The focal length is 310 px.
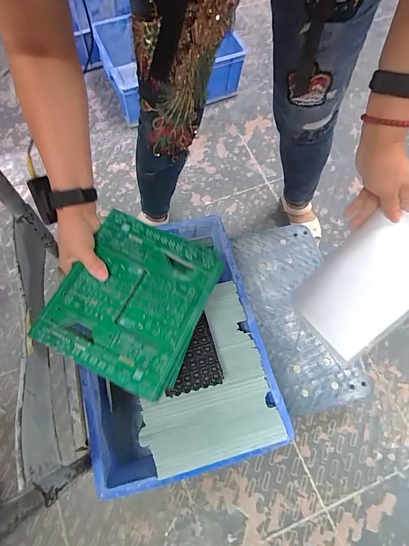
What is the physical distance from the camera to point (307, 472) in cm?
81.5

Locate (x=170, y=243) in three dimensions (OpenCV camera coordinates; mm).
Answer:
(-54, -46, 471)

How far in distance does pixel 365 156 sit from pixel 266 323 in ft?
1.54

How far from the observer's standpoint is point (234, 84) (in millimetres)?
1270

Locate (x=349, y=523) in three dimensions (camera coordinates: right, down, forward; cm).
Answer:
(35.9, 62.9, 78.9)

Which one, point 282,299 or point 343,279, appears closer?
point 343,279

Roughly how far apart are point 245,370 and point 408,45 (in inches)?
19.47

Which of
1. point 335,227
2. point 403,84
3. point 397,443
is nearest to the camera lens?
point 403,84

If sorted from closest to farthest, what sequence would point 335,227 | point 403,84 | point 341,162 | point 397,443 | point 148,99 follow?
point 403,84 → point 148,99 → point 397,443 → point 335,227 → point 341,162

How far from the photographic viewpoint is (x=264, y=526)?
0.77 metres

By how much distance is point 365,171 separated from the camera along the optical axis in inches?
17.36

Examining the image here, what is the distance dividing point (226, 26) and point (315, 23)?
0.15 metres

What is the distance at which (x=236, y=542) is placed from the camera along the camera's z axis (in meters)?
0.76

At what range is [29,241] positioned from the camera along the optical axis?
20.19 inches

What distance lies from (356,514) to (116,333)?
82.4 cm

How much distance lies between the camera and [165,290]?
0.45 meters

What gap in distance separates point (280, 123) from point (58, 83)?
487 mm

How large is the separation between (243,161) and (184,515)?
1.11 metres

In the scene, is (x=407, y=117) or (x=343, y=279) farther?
(x=343, y=279)

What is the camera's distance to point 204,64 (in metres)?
0.54

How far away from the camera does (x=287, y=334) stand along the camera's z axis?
2.594 ft

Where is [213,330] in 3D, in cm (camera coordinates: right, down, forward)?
(1.5, 10.7, 57.3)

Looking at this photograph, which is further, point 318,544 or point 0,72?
point 0,72
